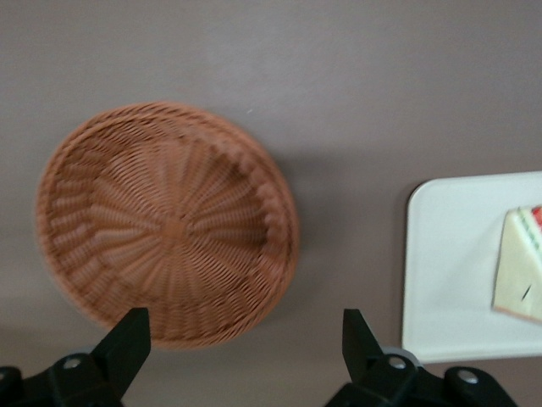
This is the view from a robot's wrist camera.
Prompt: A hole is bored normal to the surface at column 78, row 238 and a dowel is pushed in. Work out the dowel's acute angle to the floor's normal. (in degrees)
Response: 54

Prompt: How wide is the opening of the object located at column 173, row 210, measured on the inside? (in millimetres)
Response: 273

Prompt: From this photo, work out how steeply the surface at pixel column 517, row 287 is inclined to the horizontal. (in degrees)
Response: 26

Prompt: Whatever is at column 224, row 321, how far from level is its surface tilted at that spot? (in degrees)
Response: 55

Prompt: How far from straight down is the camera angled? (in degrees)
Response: 15

